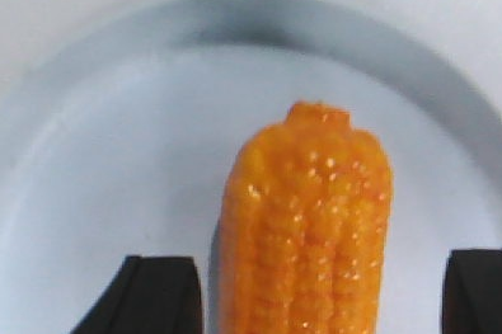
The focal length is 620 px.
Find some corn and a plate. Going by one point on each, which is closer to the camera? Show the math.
Corn: at (308, 189), depth: about 14.3 cm
Plate: at (99, 163), depth: about 18.6 cm
Depths: 14.3 < 18.6
Closer: corn
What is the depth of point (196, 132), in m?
0.188
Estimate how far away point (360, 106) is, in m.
0.193
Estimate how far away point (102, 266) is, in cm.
18.6
